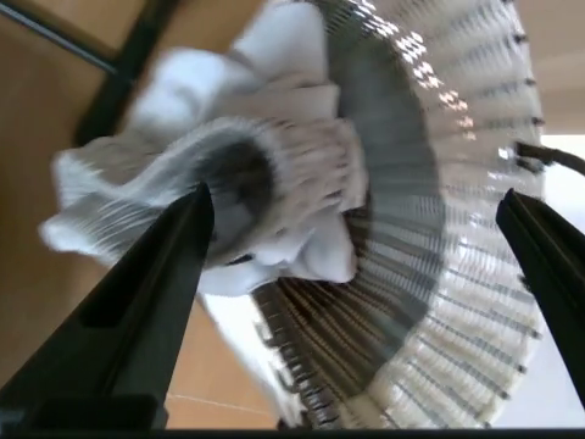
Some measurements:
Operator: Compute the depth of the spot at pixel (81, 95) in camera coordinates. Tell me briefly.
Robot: Maybe 53.5cm.
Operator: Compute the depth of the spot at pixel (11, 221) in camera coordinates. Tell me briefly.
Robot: Maybe 53.5cm.
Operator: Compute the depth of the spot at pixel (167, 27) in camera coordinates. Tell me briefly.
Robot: Maybe 55.6cm.
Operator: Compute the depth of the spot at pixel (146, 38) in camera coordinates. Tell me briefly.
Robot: Maybe 55.0cm.
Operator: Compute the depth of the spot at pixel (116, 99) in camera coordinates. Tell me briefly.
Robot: Maybe 55.3cm.
